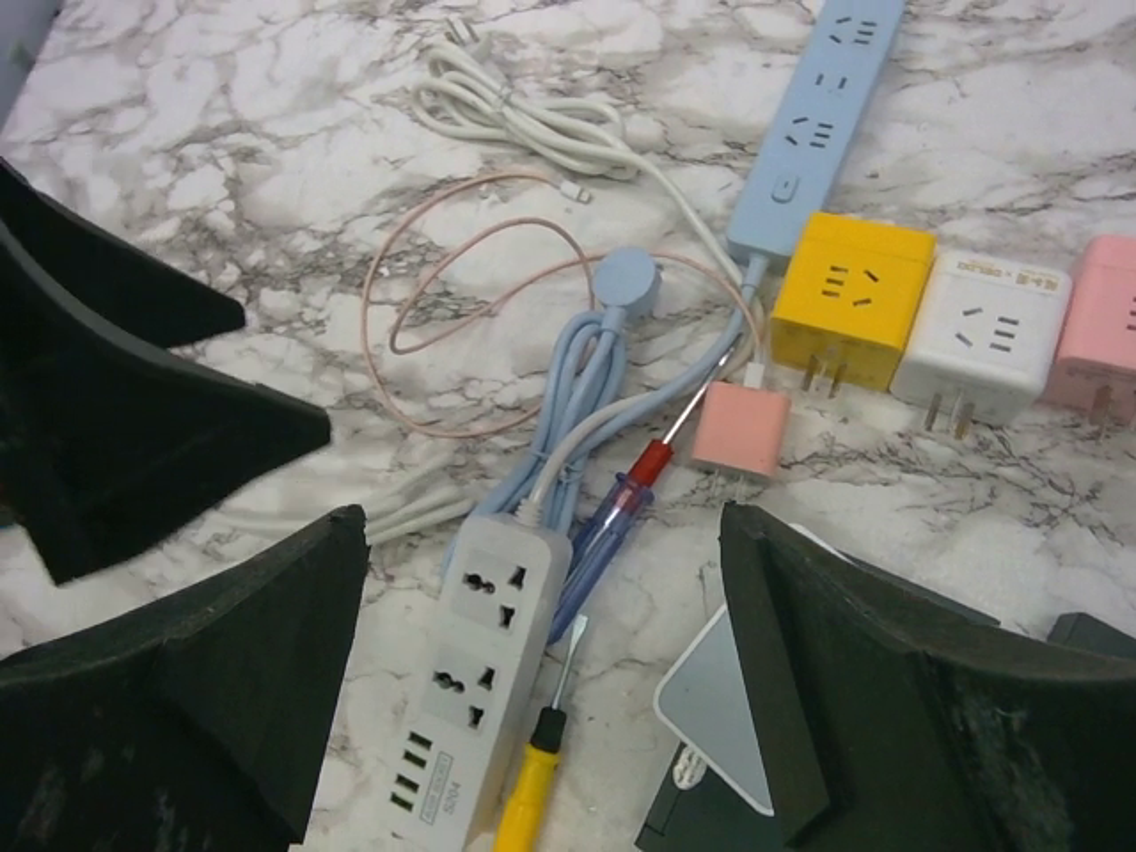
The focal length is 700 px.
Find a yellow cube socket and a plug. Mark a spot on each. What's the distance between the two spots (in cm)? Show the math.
Yellow cube socket: at (858, 274), depth ≈ 31.6 cm
Plug: at (1094, 364), depth ≈ 28.1 cm
Offset across the image ≈ 9.5 cm
Depth offset = 31.6 - 28.1 = 3.5 cm
Total distance = √(offset across the image² + depth offset²) = √(9.5² + 3.5²) = 10.1 cm
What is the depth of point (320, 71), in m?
0.542
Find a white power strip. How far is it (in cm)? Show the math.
Position in the image: (464, 732)
Opposite edges: (427, 671), (527, 700)
Span in pixels = √((527 - 427)² + (700 - 671)²) = 104 px
Physical span ≈ 5.0 cm
Distance from the camera = focal length · physical span / span in pixels = 700 · 5.0 / 104 = 33.7 cm
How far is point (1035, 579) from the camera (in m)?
0.314
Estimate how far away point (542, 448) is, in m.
0.370
